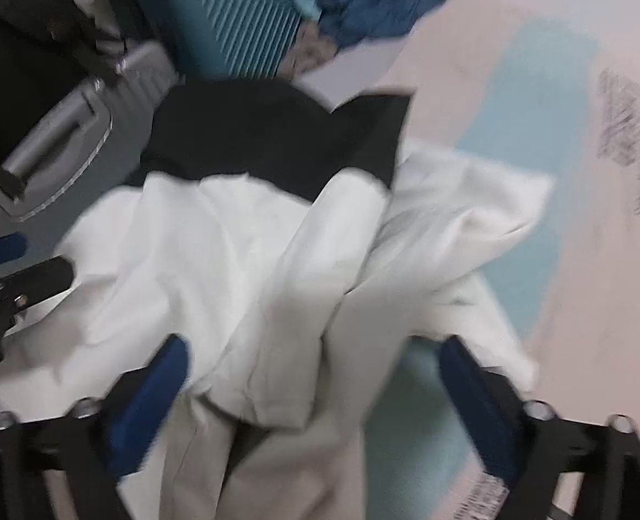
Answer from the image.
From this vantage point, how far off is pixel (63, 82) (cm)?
About 30.6 cm

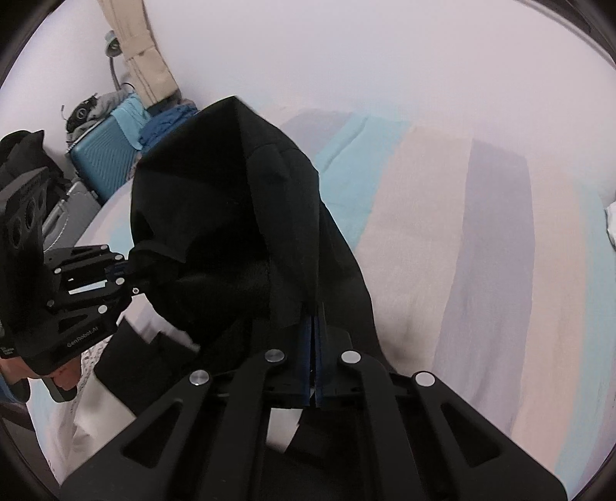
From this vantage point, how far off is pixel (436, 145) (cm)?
About 39.2 cm

